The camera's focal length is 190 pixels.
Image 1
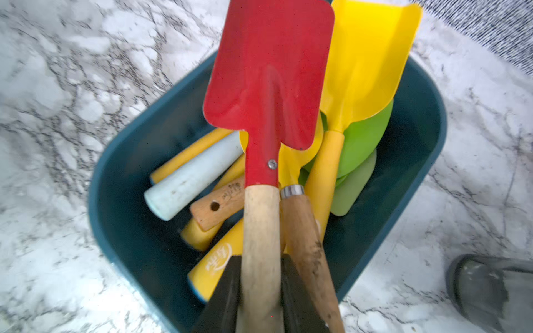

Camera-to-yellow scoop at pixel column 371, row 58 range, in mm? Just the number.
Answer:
155
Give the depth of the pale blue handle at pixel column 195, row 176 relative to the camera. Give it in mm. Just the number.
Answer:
138
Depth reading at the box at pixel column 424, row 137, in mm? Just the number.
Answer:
156
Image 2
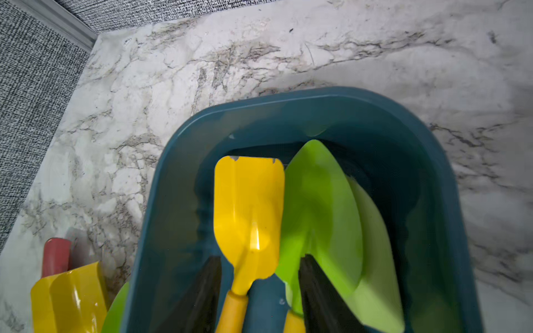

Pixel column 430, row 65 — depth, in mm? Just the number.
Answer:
145
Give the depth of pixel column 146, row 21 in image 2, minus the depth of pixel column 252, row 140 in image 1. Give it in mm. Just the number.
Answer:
246
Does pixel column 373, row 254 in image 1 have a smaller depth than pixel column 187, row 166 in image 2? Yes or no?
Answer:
yes
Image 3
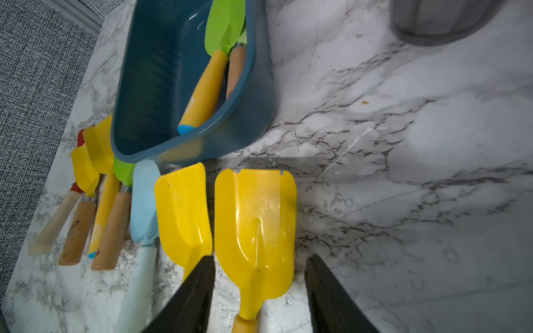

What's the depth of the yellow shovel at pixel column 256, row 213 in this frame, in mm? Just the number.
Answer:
140
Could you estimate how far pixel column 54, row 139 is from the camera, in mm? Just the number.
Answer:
530
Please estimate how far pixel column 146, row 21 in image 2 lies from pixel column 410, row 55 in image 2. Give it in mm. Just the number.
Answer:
419
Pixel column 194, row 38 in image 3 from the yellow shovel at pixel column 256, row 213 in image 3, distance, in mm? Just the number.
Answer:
257
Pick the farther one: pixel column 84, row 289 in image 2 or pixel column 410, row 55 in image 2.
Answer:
pixel column 84, row 289 in image 2
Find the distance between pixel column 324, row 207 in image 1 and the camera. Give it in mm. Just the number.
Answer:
136
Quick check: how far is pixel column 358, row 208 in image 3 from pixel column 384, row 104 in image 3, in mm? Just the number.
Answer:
72
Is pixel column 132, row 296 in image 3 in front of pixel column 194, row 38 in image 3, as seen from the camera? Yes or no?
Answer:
yes
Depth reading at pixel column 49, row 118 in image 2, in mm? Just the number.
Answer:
393
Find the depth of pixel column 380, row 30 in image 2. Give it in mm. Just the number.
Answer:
169
